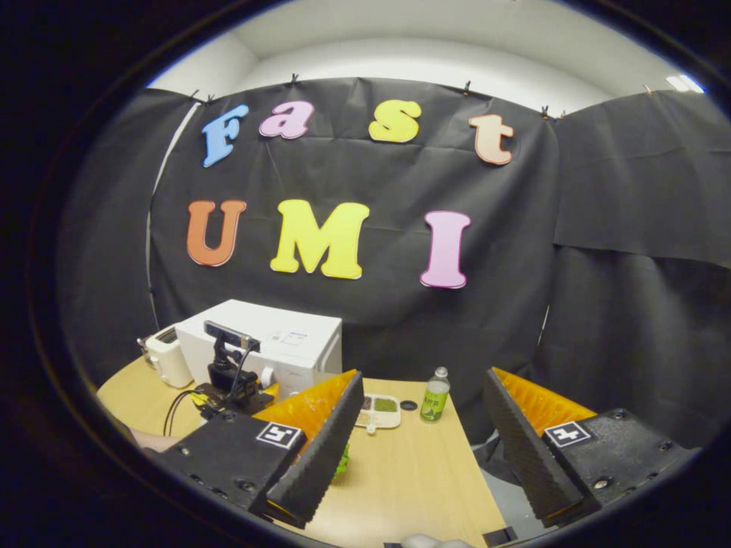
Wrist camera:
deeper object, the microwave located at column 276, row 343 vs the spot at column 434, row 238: spot at column 434, row 238
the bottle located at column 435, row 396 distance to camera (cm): 50.4
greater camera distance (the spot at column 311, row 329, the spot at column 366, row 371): spot at column 366, row 371
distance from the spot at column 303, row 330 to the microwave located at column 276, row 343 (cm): 10.2
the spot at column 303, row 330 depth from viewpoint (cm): 60.4
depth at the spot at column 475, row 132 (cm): 73.0
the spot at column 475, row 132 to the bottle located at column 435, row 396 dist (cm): 102.9
